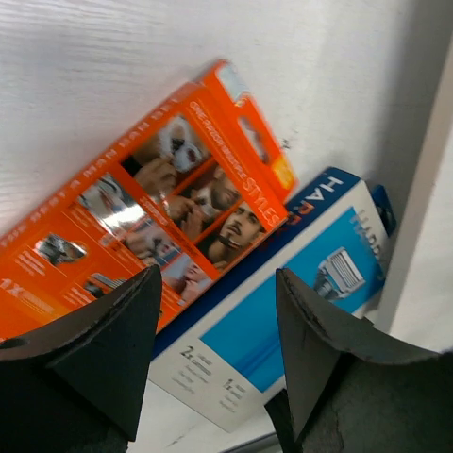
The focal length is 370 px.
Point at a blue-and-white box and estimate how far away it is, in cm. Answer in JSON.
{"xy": [218, 356], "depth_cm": 25.2}
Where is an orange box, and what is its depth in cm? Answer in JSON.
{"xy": [187, 192], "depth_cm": 20.4}
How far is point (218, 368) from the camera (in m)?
0.256
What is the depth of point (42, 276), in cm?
18.8
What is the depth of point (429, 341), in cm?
30.3
